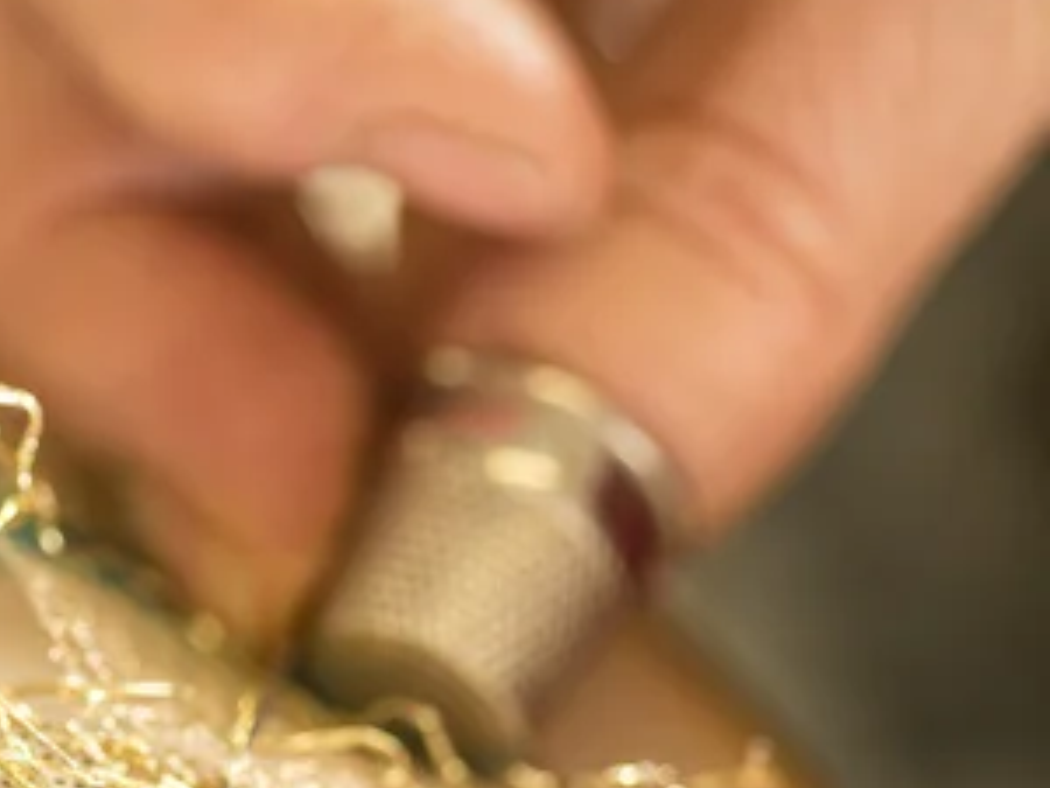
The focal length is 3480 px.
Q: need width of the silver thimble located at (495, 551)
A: Just about 16 mm.
